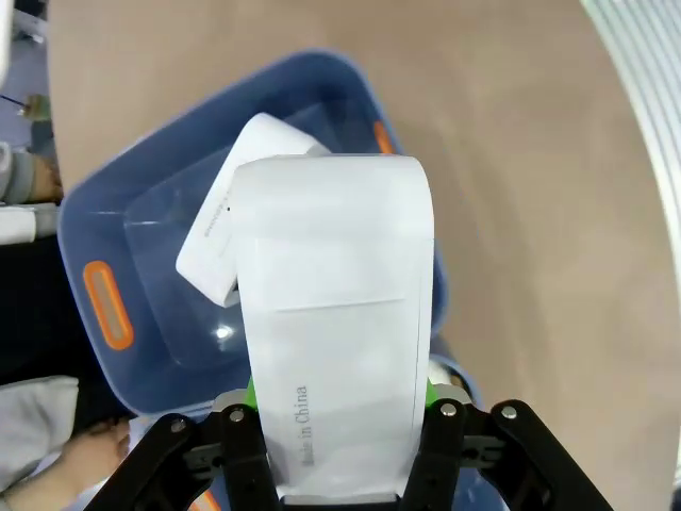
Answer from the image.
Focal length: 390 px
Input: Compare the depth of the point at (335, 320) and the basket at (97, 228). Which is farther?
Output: basket
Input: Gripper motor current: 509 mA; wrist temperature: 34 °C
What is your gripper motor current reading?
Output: 509 mA
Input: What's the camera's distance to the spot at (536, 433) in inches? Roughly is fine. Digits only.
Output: 4
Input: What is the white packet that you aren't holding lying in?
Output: The blue bin
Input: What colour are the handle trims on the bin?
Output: Orange
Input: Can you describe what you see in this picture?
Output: A gripper with black arms holds a white packet printed with "Made in China" above a blue bin that has another white packet in it, with a tan surface around it and part of a person at the left.
